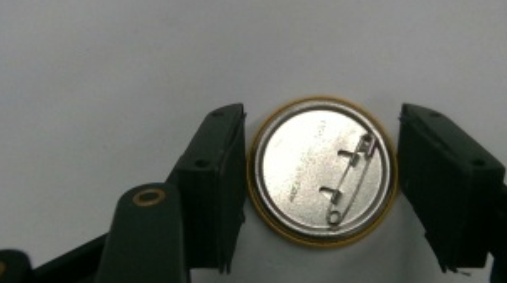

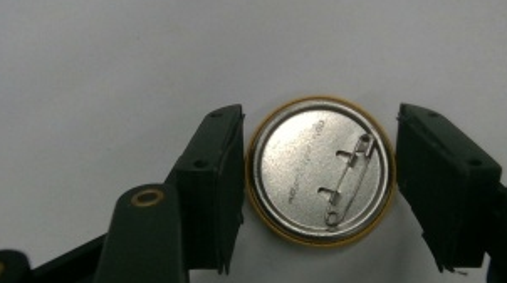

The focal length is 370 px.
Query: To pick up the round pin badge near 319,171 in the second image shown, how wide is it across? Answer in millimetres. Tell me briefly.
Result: The width of the round pin badge near 319,171 in the second image shown is 36mm.
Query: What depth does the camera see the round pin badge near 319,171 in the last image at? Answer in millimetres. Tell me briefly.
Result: The round pin badge near 319,171 in the last image is at a depth of 93mm.
